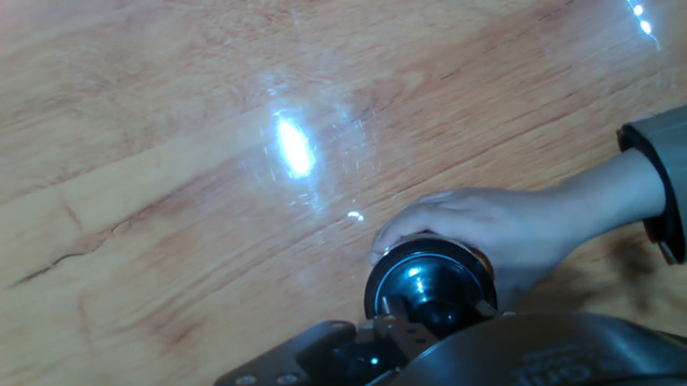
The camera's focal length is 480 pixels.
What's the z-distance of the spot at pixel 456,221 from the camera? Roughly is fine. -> 29 cm
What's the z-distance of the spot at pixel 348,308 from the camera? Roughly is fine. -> 35 cm
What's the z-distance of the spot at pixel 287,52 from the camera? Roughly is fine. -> 36 cm
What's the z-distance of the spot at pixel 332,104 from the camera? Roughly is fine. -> 35 cm
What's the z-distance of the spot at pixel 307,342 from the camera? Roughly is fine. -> 13 cm
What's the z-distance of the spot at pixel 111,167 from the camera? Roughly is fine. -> 36 cm
